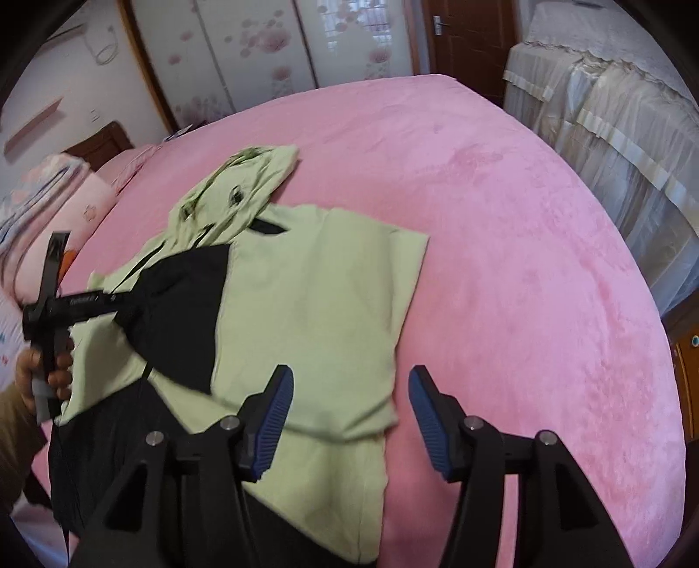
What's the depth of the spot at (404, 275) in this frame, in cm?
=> Estimated at 23.5 cm.
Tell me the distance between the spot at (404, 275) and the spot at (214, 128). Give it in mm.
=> Estimated: 1260 mm.
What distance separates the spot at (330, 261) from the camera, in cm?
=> 25.9 cm.
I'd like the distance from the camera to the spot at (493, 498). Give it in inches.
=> Its depth is about 1.7 in.
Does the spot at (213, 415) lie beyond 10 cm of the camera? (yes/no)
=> Yes
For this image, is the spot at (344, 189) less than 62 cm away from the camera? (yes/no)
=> Yes
